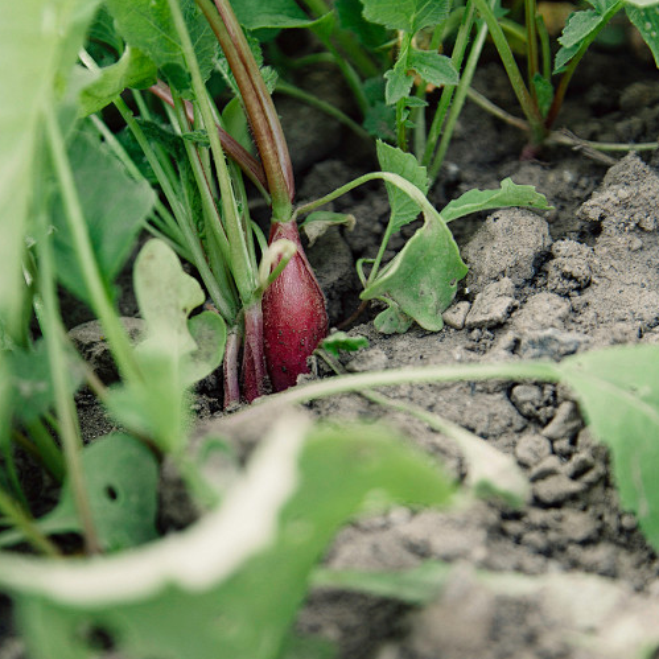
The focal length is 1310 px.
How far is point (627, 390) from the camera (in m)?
0.289
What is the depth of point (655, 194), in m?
0.363
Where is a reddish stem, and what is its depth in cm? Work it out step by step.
Location: (225, 136)
Edges: (155, 82), (267, 186)
Apparent size = √((267 − 155)² + (186 − 82)²) = 153 px
Physical size ≈ 4.3 cm
Distance = focal length × physical size / apparent size = 1310 × 4.3 / 153 = 36.8 cm
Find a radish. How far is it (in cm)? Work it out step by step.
Location: (292, 313)
Edges: (289, 387), (295, 223)
Apparent size = √((295 − 289)² + (387 − 223)²) = 164 px
Physical size ≈ 4.4 cm
Distance = focal length × physical size / apparent size = 1310 × 4.4 / 164 = 35.1 cm
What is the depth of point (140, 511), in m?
0.284
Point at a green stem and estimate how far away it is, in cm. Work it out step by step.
Location: (62, 387)
Edges: (44, 218), (89, 554)
Apparent size = √((89 − 44)² + (554 − 218)²) = 339 px
Physical size ≈ 6.8 cm
Distance = focal length × physical size / apparent size = 1310 × 6.8 / 339 = 26.3 cm
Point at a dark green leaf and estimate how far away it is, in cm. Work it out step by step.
Location: (421, 275)
Edges: (406, 313), (444, 222)
Apparent size = √((444 − 406)² + (313 − 222)²) = 99 px
Physical size ≈ 2.6 cm
Distance = focal length × physical size / apparent size = 1310 × 2.6 / 99 = 34.4 cm
